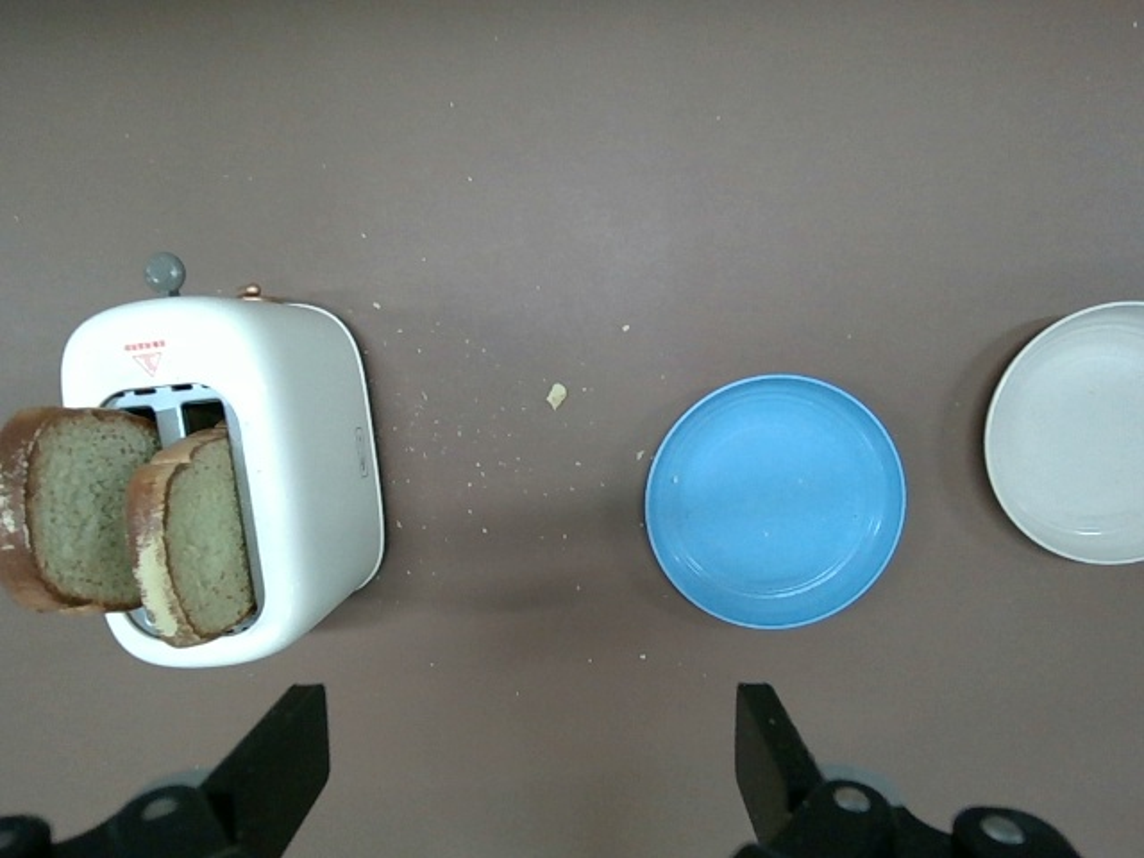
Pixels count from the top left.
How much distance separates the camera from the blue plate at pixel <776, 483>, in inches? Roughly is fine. 22 in
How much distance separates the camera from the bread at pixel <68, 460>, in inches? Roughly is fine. 13 in
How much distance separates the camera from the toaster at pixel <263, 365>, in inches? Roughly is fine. 16 in
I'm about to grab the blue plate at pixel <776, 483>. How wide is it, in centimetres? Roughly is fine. 20 cm
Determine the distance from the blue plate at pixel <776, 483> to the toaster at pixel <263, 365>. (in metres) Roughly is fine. 0.38 m
